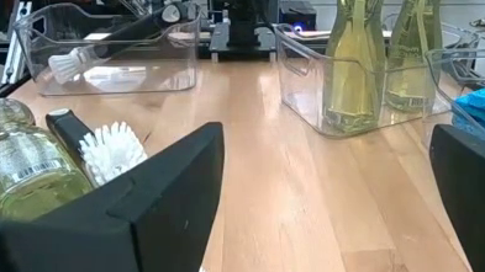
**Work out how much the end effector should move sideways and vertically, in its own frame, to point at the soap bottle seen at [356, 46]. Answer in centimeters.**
Right by 6.9 cm and down by 7.2 cm

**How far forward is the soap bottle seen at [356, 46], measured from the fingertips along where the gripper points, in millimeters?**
370 mm

